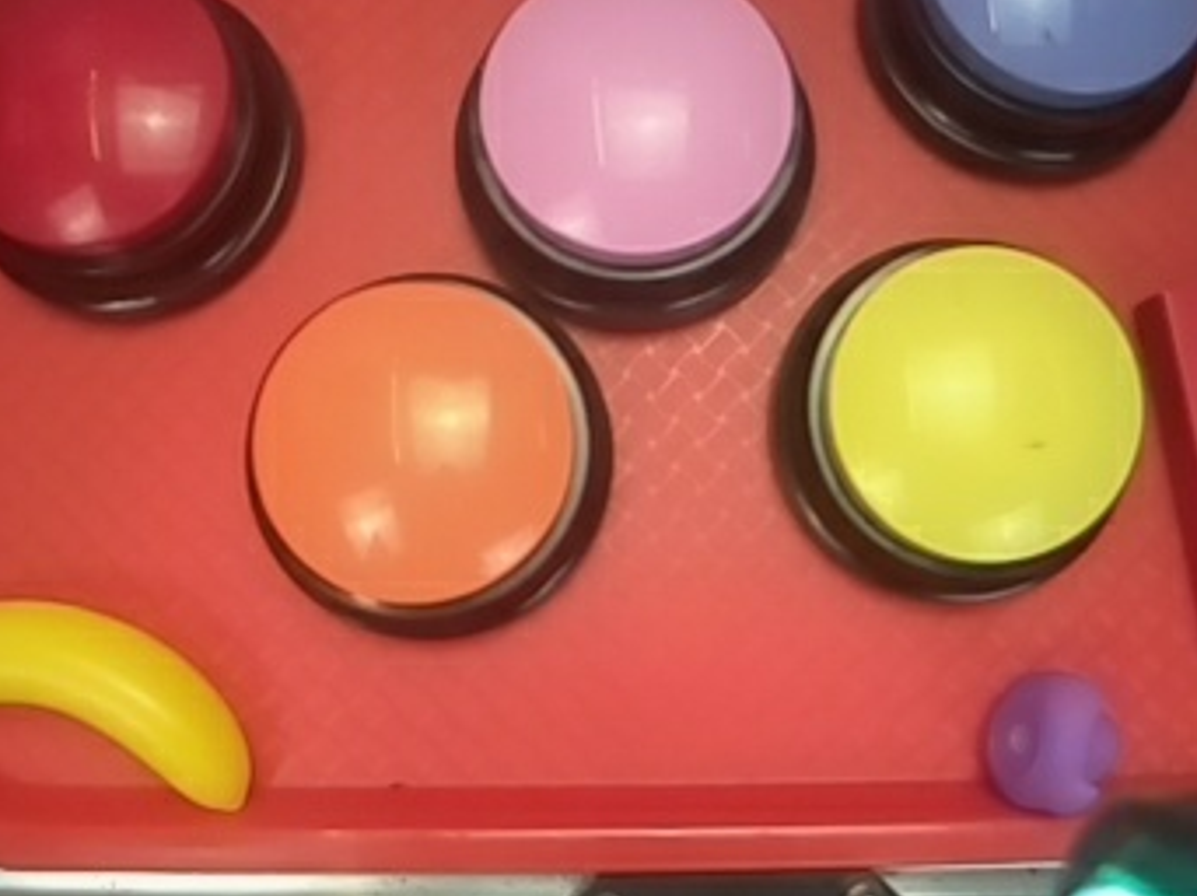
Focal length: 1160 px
### In a left-right flipped copy of this picture, which side would the orange button @ x=421, y=439 be on relative to the yellow plastic banana, left or right?
left

### If a scanner swept across the photo starting from its left edge, which would it reach first, the orange button @ x=421, y=439 or the yellow plastic banana?
the yellow plastic banana

### If this photo were turned upside down, which would then appear lower in it: the orange button @ x=421, y=439 or the dark red button @ x=96, y=106?
the dark red button

### To shrink the gap between the yellow button @ x=978, y=407 and the dark red button @ x=96, y=106, which way in the picture should the yellow button @ x=978, y=407 be slid, left or right?
left

